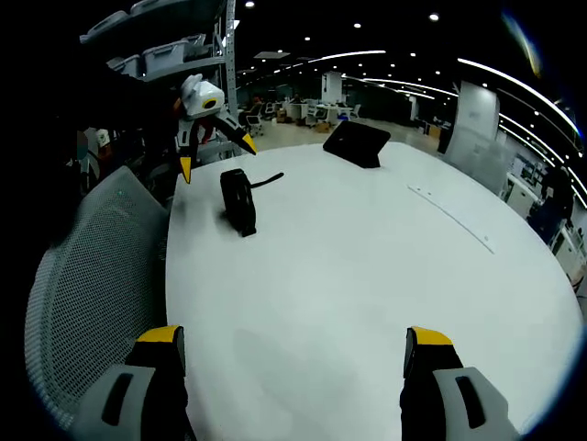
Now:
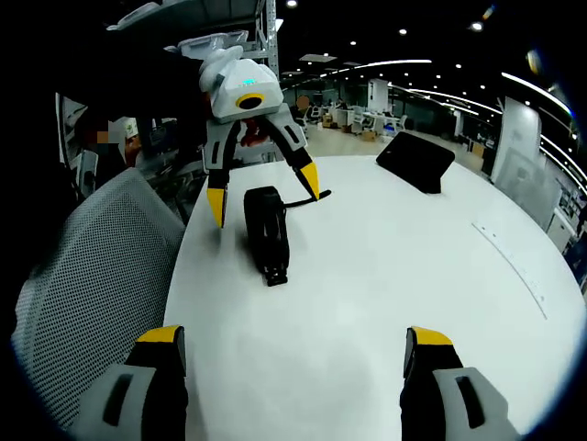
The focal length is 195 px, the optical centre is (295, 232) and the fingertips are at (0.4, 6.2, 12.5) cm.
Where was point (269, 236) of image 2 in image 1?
[240, 199]
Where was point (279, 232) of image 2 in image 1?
[247, 198]
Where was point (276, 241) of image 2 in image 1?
[246, 203]
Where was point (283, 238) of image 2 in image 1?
[251, 203]
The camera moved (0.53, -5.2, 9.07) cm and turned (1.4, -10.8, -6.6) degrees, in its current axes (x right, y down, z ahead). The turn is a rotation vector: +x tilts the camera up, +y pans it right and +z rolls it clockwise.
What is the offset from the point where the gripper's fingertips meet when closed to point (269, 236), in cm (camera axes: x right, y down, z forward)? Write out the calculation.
Same point in image 1: (240, 199)
Lens distortion: small
With the camera's turn undone = (240, 199) rotated by (-1.4, 10.8, 6.6) degrees = (282, 201)
Parallax in y = 201 - 236 = -35 px
Pixels from centre = 201 - 232 = -31 px
Depth = (focal length * move down - pixels from centre * move ahead) / parallax = (195 * (-5.2) - (-31) * 9.07) / (-35) = (-1014 - (-281.17)) / (-35) = -732.83 / (-35) = 20.9 cm
Right of the camera = (x - centre x) * depth / focal length = (269 - 295) * 20.9 / 195 = -2.8 cm
Down from the camera = (y - centre y) * depth / focal length = (236 - 232) * 20.9 / 195 = 0.4 cm
Offset = (right, down, depth) - fingertips = (-2.8, 0.4, 20.9) - (0.4, 6.2, 12.5) = (-3.2, -5.8, 8.4) cm
Is that point where the fingertips would close? no
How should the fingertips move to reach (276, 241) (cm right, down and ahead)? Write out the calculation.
Same point in image 1: (246, 203)
Lens distortion: small
With the camera's turn undone = (246, 203) rotated by (-1.4, 10.8, 6.6) degrees = (287, 205)
Parallax in y = 205 - 241 = -36 px
Pixels from centre = 205 - 232 = -27 px
Depth = (focal length * move down - pixels from centre * move ahead) / parallax = (195 * (-5.2) - (-27) * 9.07) / (-36) = (-1014 - (-244.89)) / (-36) = -769.11 / (-36) = 21.4 cm
Right of the camera = (x - centre x) * depth / focal length = (276 - 295) * 21.4 / 195 = -2.1 cm
Down from the camera = (y - centre y) * depth / focal length = (241 - 232) * 21.4 / 195 = 1.0 cm
Offset = (right, down, depth) - fingertips = (-2.1, 1.0, 21.4) - (0.4, 6.2, 12.5) = (-2.5, -5.2, 8.9) cm
Is that point where the fingertips would close? no
